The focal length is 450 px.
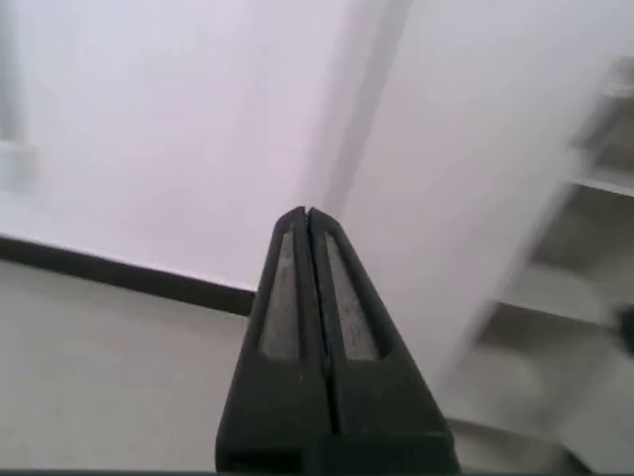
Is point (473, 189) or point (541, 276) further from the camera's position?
point (541, 276)

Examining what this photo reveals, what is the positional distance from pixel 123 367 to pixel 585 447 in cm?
86.4

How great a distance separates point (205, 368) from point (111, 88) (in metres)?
0.584

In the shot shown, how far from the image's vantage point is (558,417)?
0.850 m

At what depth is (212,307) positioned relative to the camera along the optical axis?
103.2 cm

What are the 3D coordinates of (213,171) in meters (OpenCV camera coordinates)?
(-0.209, -0.133, 0.869)

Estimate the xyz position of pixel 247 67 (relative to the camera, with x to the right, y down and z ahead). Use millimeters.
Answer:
(-123, -299, 768)

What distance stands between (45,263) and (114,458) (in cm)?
49.4

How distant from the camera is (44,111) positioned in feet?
2.602

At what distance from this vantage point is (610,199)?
854 mm

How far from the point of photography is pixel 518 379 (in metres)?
0.923

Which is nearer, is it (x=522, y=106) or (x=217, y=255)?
(x=522, y=106)

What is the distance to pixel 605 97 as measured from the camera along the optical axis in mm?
509

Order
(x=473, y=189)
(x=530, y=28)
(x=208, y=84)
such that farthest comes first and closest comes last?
(x=208, y=84) → (x=473, y=189) → (x=530, y=28)

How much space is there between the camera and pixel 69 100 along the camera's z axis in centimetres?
78.6

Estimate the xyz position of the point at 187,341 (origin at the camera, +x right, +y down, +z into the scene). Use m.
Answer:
(-0.286, 0.227, 0.944)

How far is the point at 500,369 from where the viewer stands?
932 millimetres

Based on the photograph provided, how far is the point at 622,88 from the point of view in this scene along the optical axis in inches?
19.73

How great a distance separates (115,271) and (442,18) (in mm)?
839

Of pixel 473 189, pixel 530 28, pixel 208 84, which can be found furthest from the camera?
pixel 208 84

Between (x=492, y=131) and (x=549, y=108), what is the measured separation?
0.204 ft

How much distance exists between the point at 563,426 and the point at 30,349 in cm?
103.1

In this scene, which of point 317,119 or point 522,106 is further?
point 317,119
